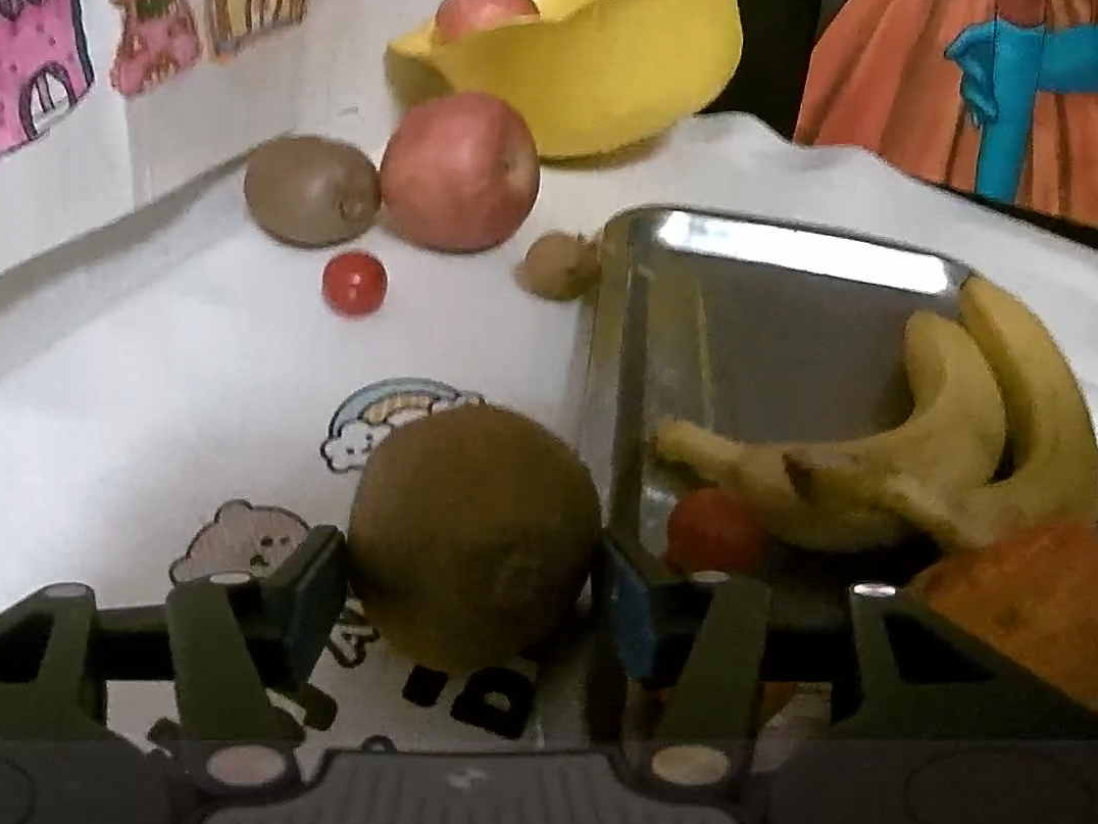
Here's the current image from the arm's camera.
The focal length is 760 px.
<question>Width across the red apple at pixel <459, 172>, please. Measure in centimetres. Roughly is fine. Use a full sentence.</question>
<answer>The width of the red apple at pixel <459, 172> is 7 cm.</answer>
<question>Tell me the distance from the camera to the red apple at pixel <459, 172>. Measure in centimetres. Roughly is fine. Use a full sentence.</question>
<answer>The scene depth at the red apple at pixel <459, 172> is 30 cm.</answer>
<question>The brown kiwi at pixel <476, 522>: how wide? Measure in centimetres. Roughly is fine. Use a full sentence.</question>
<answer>The breadth of the brown kiwi at pixel <476, 522> is about 5 cm.</answer>
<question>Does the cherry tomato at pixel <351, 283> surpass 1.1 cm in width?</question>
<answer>Yes.</answer>
